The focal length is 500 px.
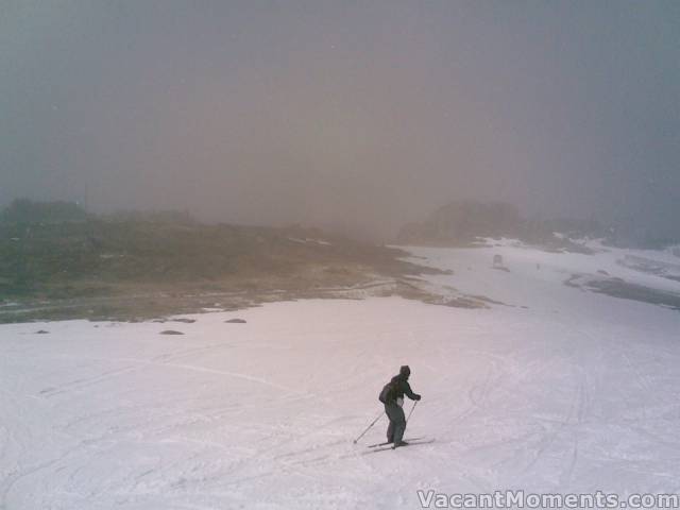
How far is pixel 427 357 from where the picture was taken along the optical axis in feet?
82.4

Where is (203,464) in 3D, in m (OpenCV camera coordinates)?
(-2.89, 4.44, 10.55)

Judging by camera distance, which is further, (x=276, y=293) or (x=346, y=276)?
(x=346, y=276)

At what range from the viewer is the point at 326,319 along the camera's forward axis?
115 ft

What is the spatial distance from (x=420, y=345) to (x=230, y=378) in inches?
489

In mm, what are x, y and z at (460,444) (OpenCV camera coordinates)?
(2969, 4669, 12273)

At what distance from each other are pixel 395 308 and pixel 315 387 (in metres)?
23.6

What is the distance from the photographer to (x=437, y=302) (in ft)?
154

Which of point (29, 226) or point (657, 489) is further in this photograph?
point (29, 226)

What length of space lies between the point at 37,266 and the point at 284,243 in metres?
32.5

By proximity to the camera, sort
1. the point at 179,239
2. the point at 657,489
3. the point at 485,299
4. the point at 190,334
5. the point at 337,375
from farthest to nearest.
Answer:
the point at 179,239
the point at 485,299
the point at 190,334
the point at 337,375
the point at 657,489

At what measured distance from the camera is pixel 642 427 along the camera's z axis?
48.6ft

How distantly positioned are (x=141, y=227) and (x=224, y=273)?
74.1 ft

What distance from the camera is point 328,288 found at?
49031 mm

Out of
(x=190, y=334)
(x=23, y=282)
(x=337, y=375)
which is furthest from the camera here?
(x=23, y=282)

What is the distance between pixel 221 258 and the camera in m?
57.7

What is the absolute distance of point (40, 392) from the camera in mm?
16281

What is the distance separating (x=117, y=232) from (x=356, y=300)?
1431 inches

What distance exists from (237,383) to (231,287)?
28334 millimetres

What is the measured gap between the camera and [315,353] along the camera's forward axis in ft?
81.0

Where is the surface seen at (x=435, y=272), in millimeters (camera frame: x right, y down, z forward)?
(13077, 2411, 68562)

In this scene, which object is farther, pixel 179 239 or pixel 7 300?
pixel 179 239

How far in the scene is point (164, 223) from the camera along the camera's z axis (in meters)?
75.4
